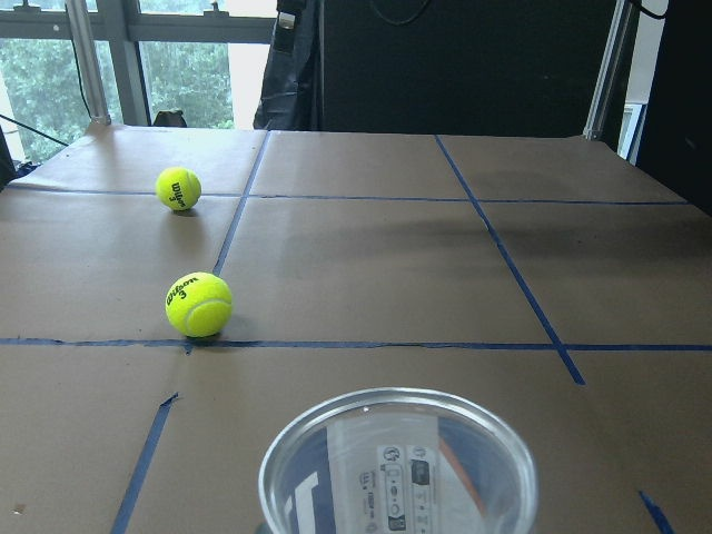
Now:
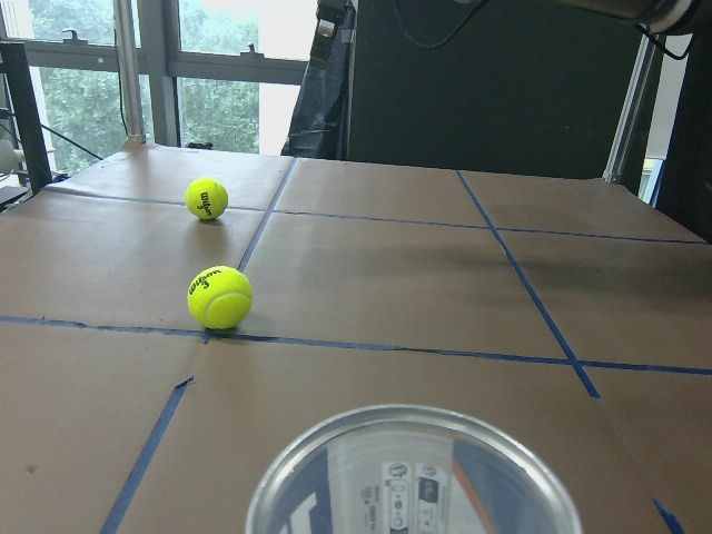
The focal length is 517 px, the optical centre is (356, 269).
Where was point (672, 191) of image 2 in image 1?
[653, 144]
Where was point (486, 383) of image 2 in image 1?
[473, 376]
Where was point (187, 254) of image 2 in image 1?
[163, 252]
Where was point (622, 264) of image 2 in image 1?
[604, 232]
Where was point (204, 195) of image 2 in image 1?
[175, 186]
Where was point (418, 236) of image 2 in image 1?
[399, 214]
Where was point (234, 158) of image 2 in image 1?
[204, 135]
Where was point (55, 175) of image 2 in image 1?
[18, 165]
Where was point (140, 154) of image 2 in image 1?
[106, 137]
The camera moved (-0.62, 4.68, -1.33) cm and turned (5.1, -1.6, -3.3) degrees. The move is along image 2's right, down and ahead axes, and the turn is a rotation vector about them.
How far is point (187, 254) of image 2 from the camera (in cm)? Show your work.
Match in image 1: (163, 252)
Lens distortion: small
With the camera's turn undone = (163, 252) rotated by (-5.1, 1.6, 3.3) degrees = (179, 287)
Shift in y = 287 − 254 = 33 px
Pixels from centre = 287 − 269 = 18 px
Depth = (focal length × move down − pixels from centre × move ahead) / shift = (517 × 4.68 − 18 × (-1.33)) / 33 = (2419.56 − (-23.94)) / 33 = 2443.5 / 33 = 74.0 cm
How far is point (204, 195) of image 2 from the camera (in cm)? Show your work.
Match in image 1: (175, 186)
Lens distortion: small
With the camera's turn undone = (175, 186) rotated by (-5.1, 1.6, 3.3) degrees = (197, 224)
Shift in y = 224 − 195 = 29 px
Pixels from centre = 224 − 269 = -45 px
Depth = (focal length × move down − pixels from centre × move ahead) / shift = (517 × 4.68 − (-45) × (-1.33)) / 29 = (2419.56 − 59.85) / 29 = 2359.71 / 29 = 81.4 cm
